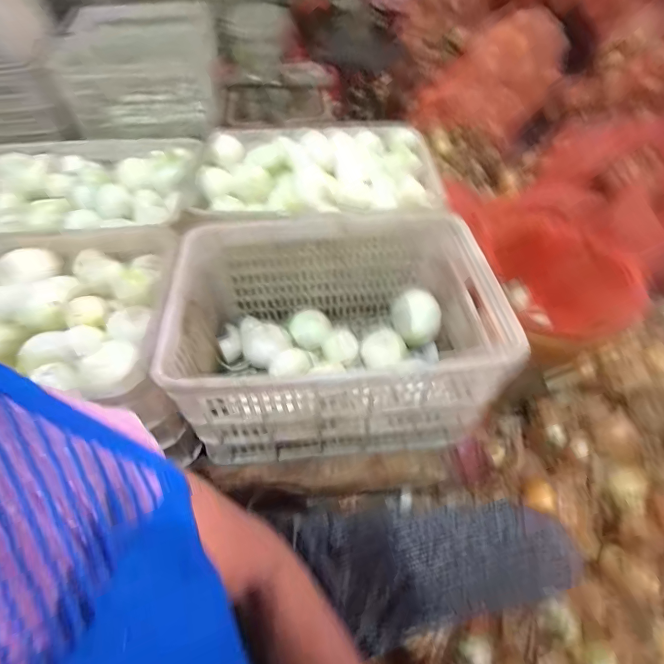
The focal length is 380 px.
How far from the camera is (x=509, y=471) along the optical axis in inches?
31.71

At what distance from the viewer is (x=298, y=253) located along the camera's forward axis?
790 mm

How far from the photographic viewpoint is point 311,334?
0.82m

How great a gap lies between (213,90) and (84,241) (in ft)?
3.41

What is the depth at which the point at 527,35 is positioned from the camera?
1.41 metres

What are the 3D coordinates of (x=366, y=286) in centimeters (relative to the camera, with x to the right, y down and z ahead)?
(7.9, -10.5, 87.3)

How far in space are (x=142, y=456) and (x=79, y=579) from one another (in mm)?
50

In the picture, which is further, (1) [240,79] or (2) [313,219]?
(1) [240,79]

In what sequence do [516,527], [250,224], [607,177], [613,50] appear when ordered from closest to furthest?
[516,527], [250,224], [607,177], [613,50]

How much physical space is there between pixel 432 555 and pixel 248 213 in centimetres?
62.9

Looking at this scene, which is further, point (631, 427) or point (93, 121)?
point (93, 121)

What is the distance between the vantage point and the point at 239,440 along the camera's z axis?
63.7 cm

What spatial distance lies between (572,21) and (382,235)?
1346 mm

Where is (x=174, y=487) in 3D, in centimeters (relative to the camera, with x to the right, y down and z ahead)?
(-7.6, 7.5, 18.3)

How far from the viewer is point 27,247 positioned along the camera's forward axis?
0.69 m

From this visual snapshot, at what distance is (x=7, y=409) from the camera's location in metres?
0.15

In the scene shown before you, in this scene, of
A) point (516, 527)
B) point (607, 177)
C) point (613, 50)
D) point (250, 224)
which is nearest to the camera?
point (516, 527)

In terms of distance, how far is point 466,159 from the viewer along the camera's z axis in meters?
1.43

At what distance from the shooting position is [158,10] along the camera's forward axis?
1763mm

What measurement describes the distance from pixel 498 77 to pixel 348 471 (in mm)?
1593

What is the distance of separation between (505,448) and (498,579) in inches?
19.40

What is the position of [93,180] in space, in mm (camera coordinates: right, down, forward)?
(-541, -343, 863)

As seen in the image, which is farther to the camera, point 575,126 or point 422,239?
point 575,126
